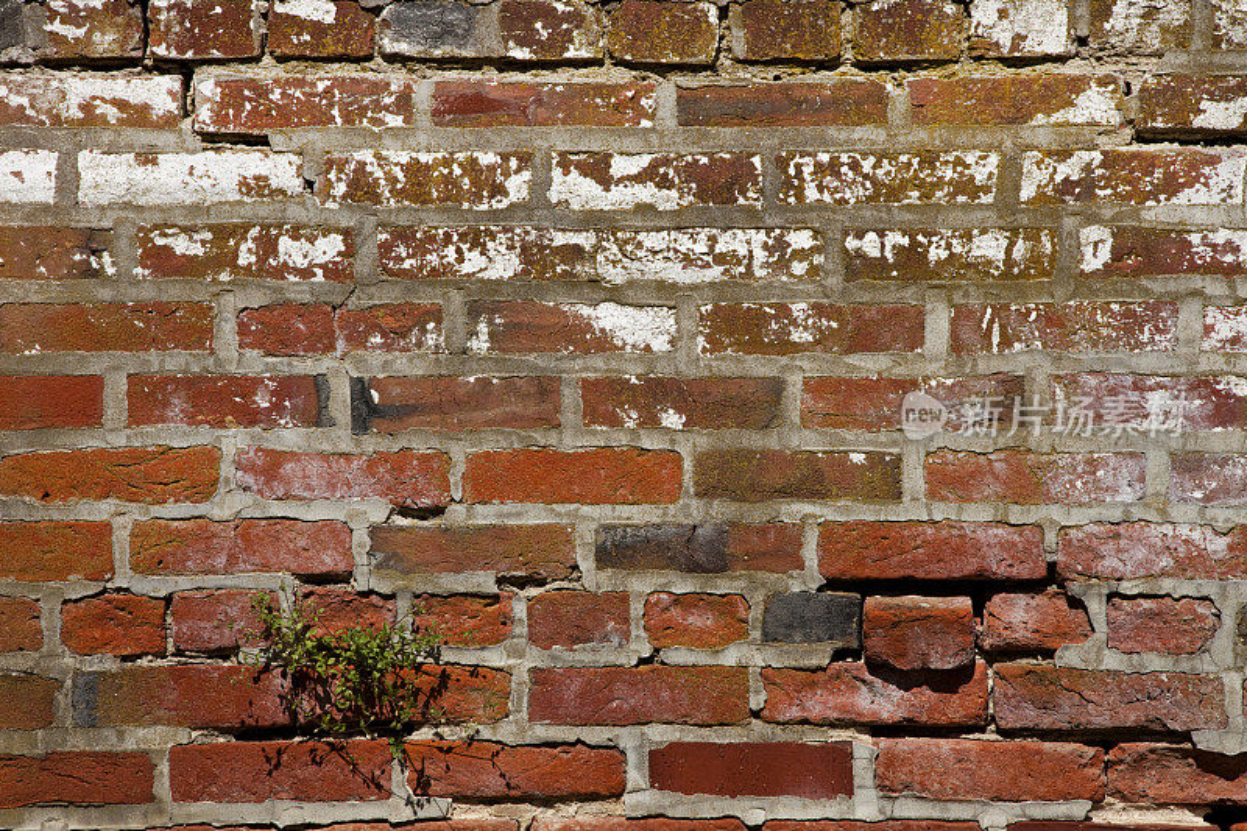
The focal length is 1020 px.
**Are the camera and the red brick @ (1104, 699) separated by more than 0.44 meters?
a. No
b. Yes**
b.

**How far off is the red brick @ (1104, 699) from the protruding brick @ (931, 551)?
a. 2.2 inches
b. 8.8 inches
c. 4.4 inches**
b.

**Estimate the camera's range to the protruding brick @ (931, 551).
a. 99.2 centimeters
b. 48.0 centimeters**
a.

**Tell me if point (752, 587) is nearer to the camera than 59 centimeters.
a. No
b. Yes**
a.

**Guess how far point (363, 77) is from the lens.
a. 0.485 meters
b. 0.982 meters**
b.

